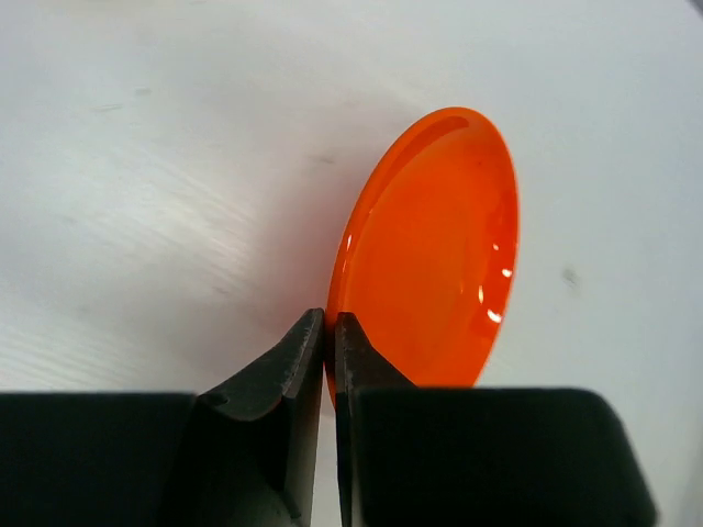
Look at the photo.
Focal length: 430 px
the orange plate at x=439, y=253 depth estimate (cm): 18.6
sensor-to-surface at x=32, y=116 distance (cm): 18.5
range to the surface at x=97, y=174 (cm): 19.4
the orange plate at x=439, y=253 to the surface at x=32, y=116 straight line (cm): 18.7
